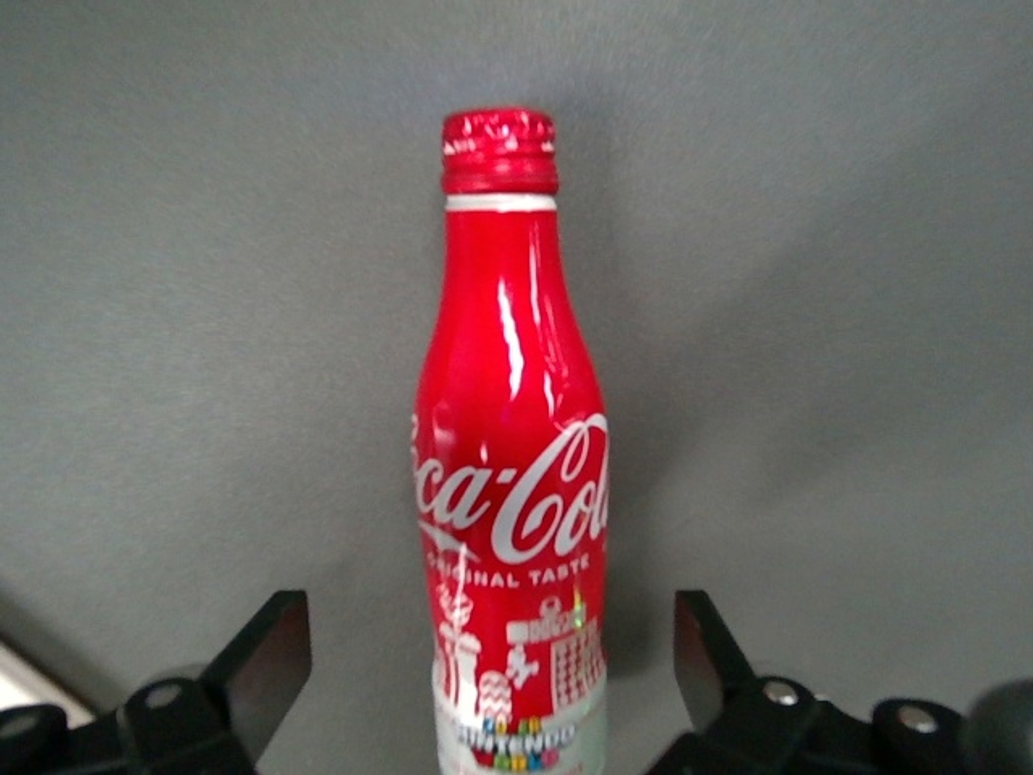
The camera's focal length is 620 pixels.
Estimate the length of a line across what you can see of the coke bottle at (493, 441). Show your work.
True size ≈ 4.8 cm
Edges: (412, 441), (609, 441)
Apparent size = 609 - 412 = 197 px
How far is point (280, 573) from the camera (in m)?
0.20
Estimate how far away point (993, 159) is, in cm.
17.6
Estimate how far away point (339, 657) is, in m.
0.21
